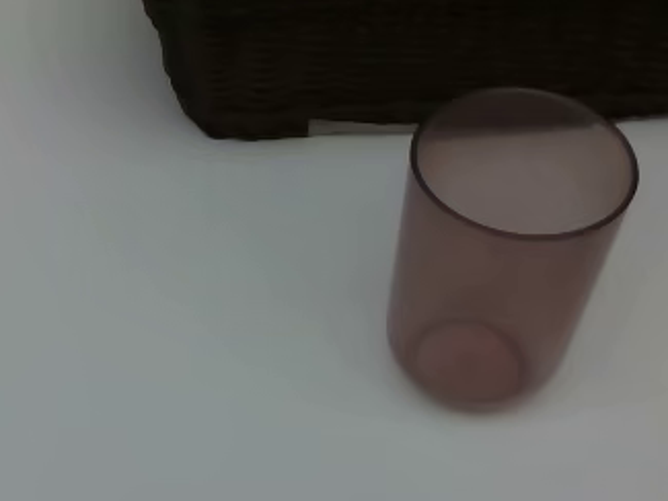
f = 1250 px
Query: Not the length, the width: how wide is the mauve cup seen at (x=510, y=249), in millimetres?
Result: 64 mm
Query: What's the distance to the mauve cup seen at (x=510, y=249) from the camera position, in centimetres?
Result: 37.5 cm
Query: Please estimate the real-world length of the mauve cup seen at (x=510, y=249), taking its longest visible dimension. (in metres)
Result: 0.111 m
